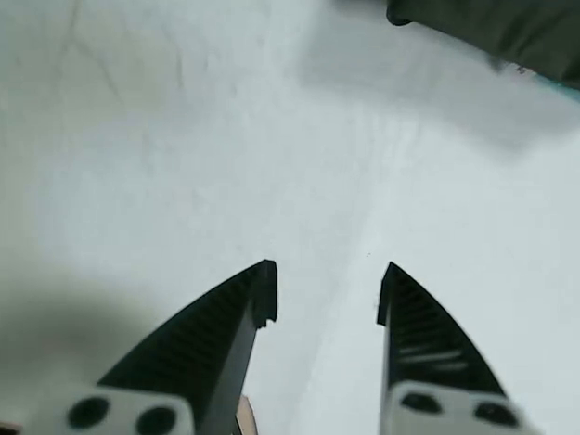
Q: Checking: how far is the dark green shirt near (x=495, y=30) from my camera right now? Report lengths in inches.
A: I'd say 7.5 inches.
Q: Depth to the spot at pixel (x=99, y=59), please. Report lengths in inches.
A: That's 9.1 inches.
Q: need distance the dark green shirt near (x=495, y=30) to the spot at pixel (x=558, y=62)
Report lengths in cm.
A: approx 3.8 centimeters
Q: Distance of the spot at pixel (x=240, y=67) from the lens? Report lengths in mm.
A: Maybe 238 millimeters.
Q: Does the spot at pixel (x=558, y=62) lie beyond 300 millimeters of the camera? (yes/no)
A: No.
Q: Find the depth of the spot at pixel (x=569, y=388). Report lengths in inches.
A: Estimated at 11.3 inches.
